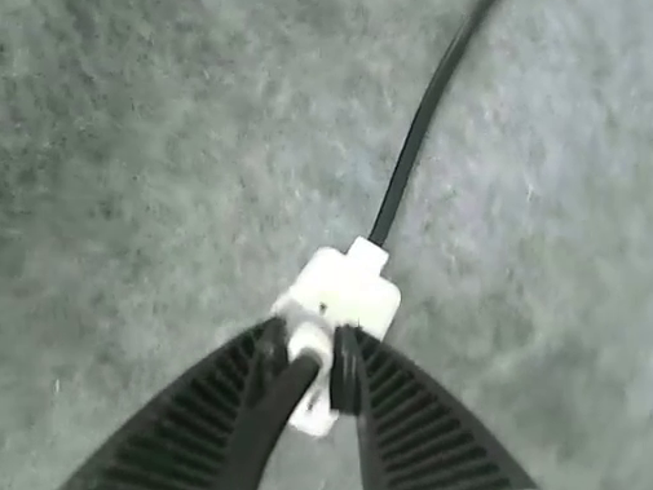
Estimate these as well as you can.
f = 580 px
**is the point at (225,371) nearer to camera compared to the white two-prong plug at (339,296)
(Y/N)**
Y.

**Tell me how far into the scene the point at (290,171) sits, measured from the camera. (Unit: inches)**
Its depth is about 7.2 inches.

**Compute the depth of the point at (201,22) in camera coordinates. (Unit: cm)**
Depth: 17.5 centimeters.

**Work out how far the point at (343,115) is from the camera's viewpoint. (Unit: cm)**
Estimated at 18.4 centimeters.

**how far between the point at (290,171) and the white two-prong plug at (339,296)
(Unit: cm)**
Looks like 4.5 centimeters.

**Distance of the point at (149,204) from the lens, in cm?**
17.9 centimeters.

